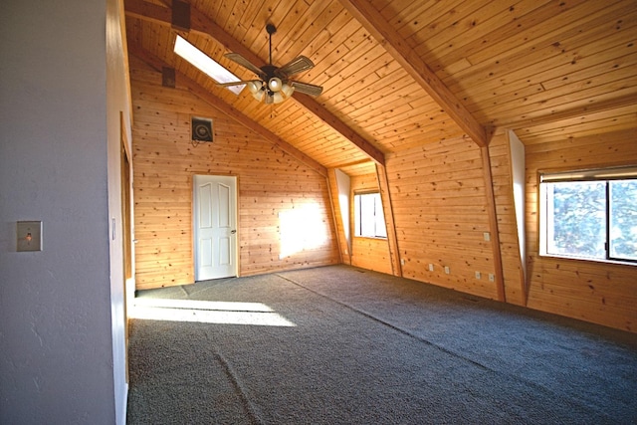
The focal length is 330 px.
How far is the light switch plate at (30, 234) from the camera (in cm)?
131.6
